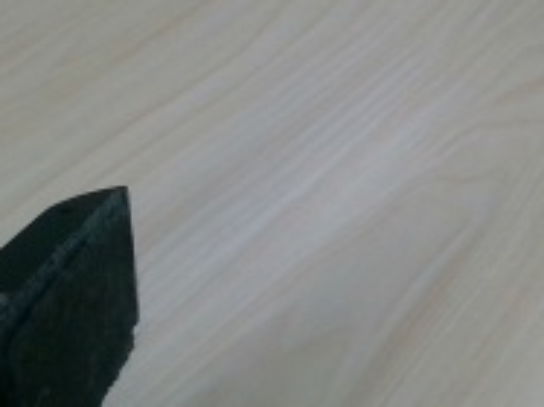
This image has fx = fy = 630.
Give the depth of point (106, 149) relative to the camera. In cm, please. 28.3 centimeters
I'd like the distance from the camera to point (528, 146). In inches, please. 11.2 inches
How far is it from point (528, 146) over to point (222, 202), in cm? 14.3 centimeters
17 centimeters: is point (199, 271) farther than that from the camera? yes
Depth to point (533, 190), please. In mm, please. 273 millimeters
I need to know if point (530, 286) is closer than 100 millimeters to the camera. no
